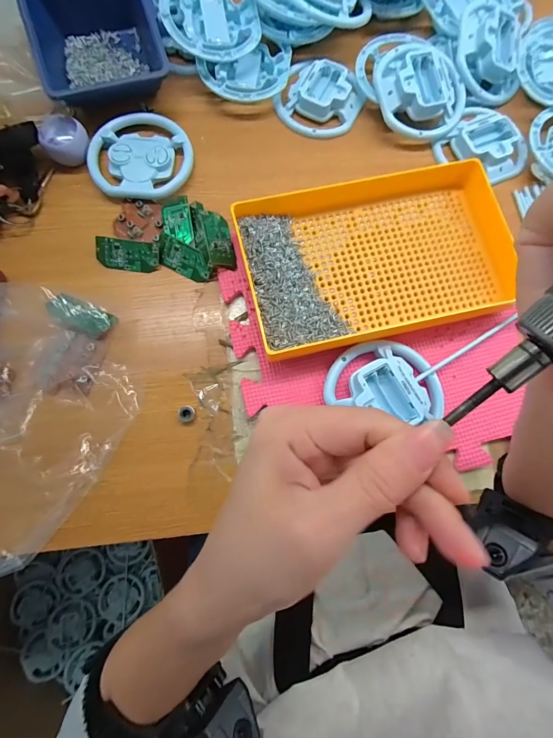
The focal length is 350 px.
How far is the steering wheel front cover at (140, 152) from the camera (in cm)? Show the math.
Endpoints: (86, 156), (194, 156)
Real size ≈ 11.1 cm
Apparent size = 194 - 86 = 108 px
Distance from the camera = focal length × real size / apparent size = 350 × 11.1 / 108 = 36.0 cm
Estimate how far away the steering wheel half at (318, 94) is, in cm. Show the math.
Endpoints: (273, 98), (364, 99)
Real size ≈ 10.0 cm
Apparent size = √((364 - 273)² + (99 - 98)²) = 91 px
Distance from the camera = focal length × real size / apparent size = 350 × 10.0 / 91 = 38.5 cm
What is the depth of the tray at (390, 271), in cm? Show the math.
Endpoints: (248, 284), (508, 226)
Real size ≈ 25.2 cm
Apparent size = √((508 - 248)² + (284 - 226)²) = 266 px
Distance from the camera = focal length × real size / apparent size = 350 × 25.2 / 266 = 33.2 cm
